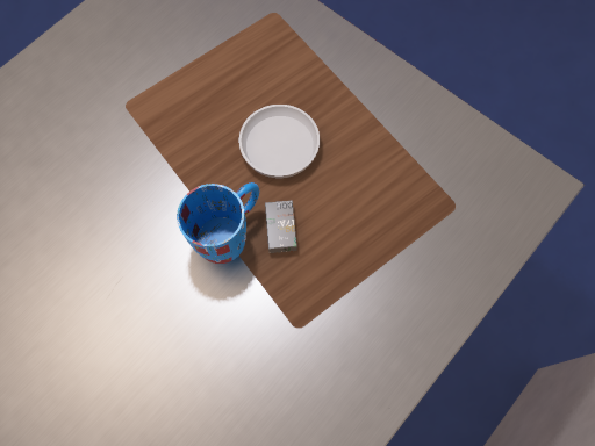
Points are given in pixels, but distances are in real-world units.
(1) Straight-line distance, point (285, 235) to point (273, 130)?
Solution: 15 cm
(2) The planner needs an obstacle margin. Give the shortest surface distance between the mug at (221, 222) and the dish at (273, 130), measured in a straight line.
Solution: 4 cm
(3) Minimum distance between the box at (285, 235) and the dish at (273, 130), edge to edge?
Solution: 3 cm
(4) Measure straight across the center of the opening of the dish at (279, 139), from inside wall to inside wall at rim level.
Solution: 10 cm
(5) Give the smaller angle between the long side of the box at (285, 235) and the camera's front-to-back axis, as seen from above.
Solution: 5 degrees
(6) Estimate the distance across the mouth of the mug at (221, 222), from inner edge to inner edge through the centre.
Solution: 7 cm
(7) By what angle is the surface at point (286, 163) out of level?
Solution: 0 degrees
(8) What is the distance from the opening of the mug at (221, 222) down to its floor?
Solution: 8 cm
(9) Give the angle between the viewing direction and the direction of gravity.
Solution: 20 degrees
